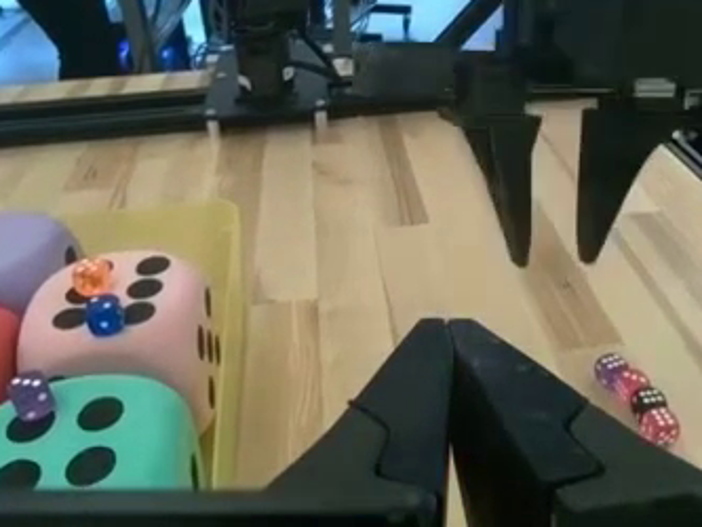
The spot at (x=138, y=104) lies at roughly 72 centimetres from the camera.
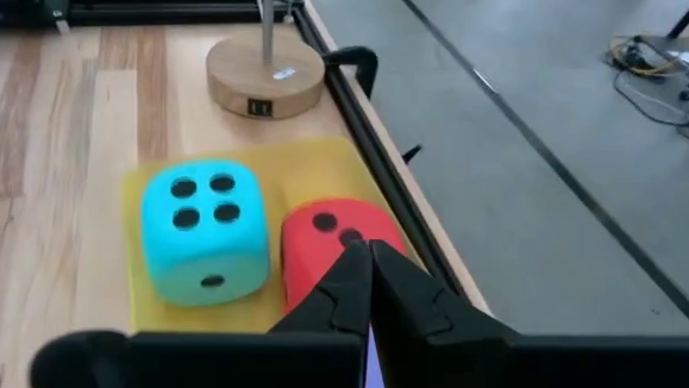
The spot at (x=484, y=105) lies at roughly 206 centimetres from the camera.
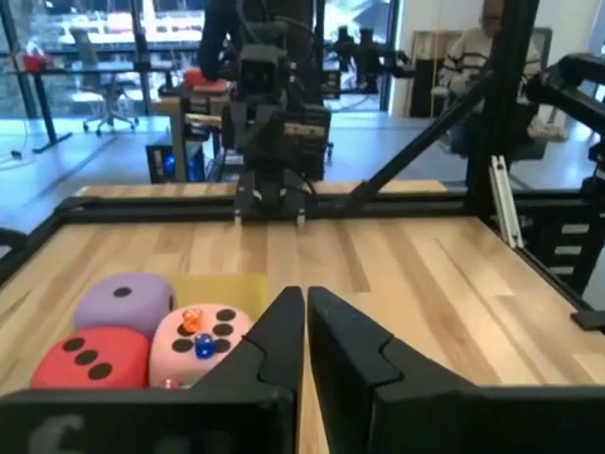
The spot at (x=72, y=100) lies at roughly 426 centimetres from the camera.
